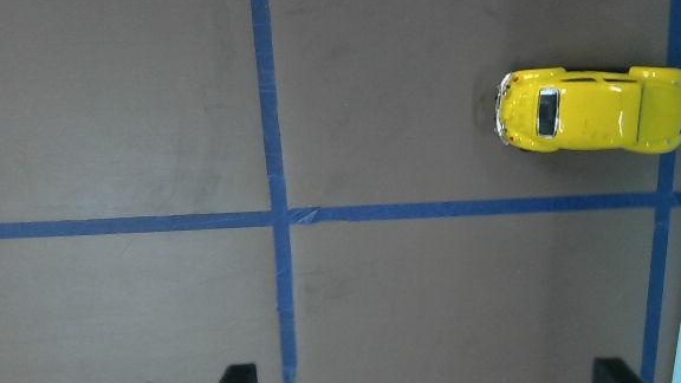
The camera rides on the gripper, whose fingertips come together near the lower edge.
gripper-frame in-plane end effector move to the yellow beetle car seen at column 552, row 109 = Right 3.1 inches and up 3.2 inches.
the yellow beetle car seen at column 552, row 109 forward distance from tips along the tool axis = 5.6 inches.
